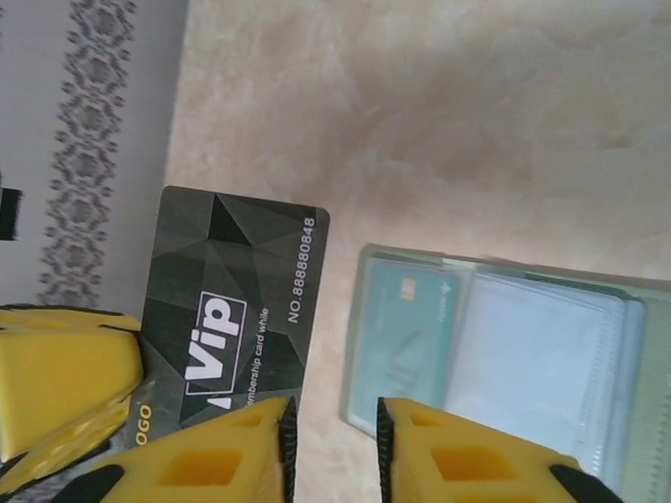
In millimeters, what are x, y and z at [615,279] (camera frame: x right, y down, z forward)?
(104, 10, 162)

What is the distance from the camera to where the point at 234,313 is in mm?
119

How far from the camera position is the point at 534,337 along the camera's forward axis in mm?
175

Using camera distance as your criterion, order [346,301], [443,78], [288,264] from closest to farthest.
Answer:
[288,264], [443,78], [346,301]

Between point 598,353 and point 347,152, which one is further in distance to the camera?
point 347,152

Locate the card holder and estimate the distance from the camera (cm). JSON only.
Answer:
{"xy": [543, 354], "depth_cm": 17.2}

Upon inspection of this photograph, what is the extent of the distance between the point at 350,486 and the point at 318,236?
0.668ft

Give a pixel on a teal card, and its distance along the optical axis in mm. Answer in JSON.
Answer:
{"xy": [402, 338], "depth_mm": 227}

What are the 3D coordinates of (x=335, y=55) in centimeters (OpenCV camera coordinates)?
(0.0, -13.2, 29.6)

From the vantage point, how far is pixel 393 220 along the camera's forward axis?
0.246 metres

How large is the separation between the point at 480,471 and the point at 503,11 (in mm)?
206

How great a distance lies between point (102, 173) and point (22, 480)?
51.8 centimetres

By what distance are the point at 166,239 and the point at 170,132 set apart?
1.472 feet

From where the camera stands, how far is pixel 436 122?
229 millimetres

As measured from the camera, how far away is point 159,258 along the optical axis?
12.8 centimetres

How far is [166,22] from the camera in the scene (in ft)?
1.913

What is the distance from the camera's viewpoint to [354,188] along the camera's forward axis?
273 millimetres

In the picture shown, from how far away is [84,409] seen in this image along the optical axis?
0.120 meters

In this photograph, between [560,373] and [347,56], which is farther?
[347,56]

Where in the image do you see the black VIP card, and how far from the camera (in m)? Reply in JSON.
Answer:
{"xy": [233, 298], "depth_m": 0.119}
